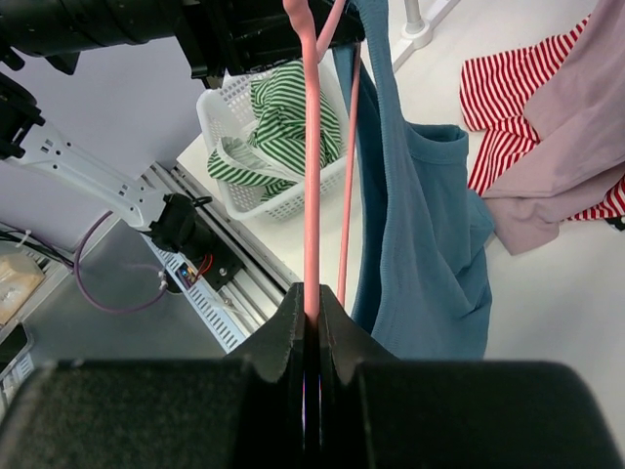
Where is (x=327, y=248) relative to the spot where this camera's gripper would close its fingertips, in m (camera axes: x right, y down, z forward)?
(0.020, -0.003, 0.479)

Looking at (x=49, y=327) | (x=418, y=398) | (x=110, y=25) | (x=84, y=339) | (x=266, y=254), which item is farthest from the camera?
(x=49, y=327)

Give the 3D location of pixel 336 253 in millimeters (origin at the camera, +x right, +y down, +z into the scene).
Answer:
(32, 24, 618)

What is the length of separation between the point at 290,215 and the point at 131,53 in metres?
0.46

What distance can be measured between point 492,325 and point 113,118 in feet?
2.62

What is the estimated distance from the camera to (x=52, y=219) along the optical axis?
813 mm

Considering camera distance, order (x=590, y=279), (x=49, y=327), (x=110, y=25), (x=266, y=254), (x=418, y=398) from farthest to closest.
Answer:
(x=49, y=327)
(x=266, y=254)
(x=590, y=279)
(x=110, y=25)
(x=418, y=398)

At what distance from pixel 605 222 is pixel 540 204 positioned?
0.08m

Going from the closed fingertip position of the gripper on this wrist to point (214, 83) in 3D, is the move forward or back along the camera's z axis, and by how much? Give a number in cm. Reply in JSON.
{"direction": "forward", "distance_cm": 8.0}

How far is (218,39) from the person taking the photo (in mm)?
214

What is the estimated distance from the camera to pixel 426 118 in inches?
26.14

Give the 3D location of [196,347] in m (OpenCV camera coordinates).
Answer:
(-0.202, 0.183, 0.643)

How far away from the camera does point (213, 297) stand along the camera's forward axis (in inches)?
26.45

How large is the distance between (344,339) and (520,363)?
0.06 m

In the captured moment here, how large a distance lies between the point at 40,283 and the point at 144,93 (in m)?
0.48

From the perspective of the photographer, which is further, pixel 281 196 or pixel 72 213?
pixel 72 213

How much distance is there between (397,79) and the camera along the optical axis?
2.383 ft

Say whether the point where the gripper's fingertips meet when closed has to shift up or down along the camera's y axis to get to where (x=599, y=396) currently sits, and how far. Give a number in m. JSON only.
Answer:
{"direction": "down", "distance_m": 0.155}

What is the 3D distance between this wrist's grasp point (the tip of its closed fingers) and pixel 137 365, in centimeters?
11.7

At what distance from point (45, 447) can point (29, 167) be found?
1.798ft

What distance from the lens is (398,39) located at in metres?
0.77

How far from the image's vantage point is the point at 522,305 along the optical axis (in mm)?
486

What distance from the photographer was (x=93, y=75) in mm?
720

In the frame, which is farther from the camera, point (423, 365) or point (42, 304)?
point (42, 304)

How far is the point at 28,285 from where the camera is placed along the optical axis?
2.733ft

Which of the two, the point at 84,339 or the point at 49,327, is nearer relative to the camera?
the point at 84,339

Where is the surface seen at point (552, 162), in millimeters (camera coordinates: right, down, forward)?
(315, -101, 505)
